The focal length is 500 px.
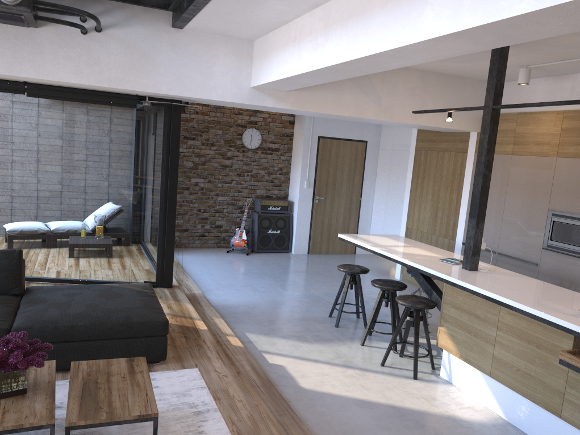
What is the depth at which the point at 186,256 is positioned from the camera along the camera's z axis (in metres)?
8.09

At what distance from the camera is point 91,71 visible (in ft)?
14.8

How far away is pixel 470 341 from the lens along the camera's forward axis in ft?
12.9

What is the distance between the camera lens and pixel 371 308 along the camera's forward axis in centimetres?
615

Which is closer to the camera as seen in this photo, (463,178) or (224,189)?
(463,178)

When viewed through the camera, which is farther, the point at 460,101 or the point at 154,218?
the point at 460,101

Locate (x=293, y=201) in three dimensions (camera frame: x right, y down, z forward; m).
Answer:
(0.06, -0.28, 9.13)

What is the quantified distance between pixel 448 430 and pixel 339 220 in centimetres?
599

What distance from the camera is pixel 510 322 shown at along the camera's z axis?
356 centimetres

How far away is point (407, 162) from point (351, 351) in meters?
4.65

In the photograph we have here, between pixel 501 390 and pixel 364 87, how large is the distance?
11.1 feet

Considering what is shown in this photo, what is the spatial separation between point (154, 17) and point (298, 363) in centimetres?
338

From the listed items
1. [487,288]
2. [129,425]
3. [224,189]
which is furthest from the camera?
[224,189]

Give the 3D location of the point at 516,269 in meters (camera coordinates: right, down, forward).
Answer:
(2.57, 0.59, 5.72)

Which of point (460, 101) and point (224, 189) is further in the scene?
point (224, 189)

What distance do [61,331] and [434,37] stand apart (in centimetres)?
290

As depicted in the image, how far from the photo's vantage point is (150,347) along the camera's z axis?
11.8 ft

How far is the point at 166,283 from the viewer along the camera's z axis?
5.57 metres

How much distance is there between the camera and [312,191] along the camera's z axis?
29.5 ft

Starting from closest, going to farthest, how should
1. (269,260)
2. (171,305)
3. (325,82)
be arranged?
(325,82) → (171,305) → (269,260)

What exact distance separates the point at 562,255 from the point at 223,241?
5.52 m

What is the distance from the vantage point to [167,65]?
4.76 metres

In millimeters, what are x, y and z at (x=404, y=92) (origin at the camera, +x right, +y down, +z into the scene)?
(1306, -1425, 5784)
